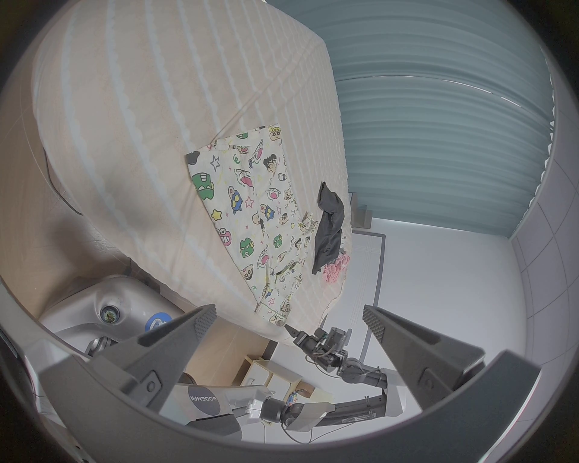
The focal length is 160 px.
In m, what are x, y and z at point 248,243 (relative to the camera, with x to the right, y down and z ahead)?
(-0.098, 0.028, 0.369)

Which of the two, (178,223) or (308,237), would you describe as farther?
(308,237)

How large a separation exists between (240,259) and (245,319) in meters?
0.22

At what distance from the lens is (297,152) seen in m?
0.54

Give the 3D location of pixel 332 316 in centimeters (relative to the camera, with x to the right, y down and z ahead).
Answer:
(39.8, 78.5, 130.7)

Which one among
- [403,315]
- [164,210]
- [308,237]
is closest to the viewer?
[164,210]

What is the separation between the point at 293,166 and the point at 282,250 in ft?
0.98

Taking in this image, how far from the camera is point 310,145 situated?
0.63m

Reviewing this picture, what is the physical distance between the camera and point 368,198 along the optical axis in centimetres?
187.6

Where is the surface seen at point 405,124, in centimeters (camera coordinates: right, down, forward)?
(104.4, -96.0, 101.9)

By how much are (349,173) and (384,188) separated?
0.46 m

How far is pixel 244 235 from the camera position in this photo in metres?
0.35

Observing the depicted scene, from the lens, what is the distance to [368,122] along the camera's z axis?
1.17 m

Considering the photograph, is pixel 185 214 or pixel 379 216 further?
pixel 379 216

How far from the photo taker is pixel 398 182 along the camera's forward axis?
1480 mm

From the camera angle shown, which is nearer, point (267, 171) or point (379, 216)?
point (267, 171)

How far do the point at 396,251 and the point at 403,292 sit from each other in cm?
49.6

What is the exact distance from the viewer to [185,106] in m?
0.19

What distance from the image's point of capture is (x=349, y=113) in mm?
1192

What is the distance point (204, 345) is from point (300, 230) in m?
0.91

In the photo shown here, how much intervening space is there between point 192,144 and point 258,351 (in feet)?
5.45

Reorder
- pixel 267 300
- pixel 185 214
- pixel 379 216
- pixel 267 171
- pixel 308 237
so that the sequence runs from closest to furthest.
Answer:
1. pixel 185 214
2. pixel 267 171
3. pixel 267 300
4. pixel 308 237
5. pixel 379 216

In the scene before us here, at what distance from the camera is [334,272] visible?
1.08 metres
